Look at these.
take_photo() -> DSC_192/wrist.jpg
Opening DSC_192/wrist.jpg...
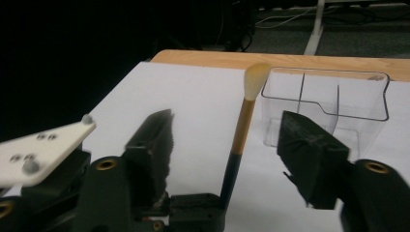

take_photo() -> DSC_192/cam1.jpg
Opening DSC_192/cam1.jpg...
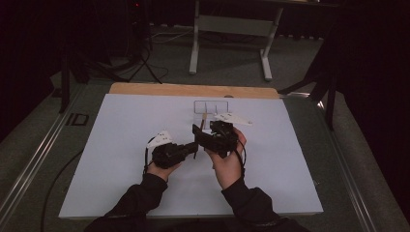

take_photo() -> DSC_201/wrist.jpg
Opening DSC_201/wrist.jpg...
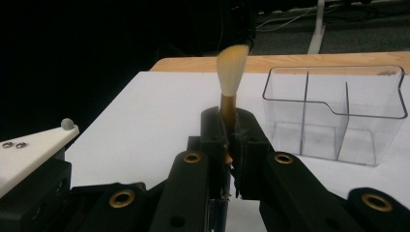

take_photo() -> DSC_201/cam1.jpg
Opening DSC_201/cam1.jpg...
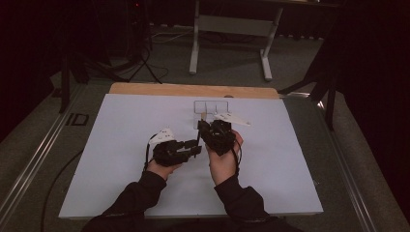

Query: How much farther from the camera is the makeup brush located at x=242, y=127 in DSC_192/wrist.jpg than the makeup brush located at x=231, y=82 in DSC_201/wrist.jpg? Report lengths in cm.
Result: 3.8 cm
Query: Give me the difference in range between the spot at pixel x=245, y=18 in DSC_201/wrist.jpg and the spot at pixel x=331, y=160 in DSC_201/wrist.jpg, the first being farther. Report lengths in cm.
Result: 135.7 cm
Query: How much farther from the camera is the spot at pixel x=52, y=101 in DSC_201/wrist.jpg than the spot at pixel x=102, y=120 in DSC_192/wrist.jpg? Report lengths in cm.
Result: 53.8 cm
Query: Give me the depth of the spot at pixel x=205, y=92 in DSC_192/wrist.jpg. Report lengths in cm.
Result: 43.4 cm
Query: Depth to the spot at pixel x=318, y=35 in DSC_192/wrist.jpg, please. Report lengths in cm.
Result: 151.0 cm
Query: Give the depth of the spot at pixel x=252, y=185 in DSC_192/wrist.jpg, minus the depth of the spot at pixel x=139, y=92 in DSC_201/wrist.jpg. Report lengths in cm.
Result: -21.8 cm
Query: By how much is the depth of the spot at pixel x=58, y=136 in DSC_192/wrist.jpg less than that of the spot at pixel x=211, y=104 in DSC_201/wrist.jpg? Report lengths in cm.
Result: 26.5 cm
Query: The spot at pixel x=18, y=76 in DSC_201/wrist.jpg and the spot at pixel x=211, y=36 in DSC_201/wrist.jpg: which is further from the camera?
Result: the spot at pixel x=211, y=36 in DSC_201/wrist.jpg
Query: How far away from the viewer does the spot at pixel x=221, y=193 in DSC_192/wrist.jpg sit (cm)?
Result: 14.5 cm
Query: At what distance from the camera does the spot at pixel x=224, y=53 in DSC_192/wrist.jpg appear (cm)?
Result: 56.0 cm
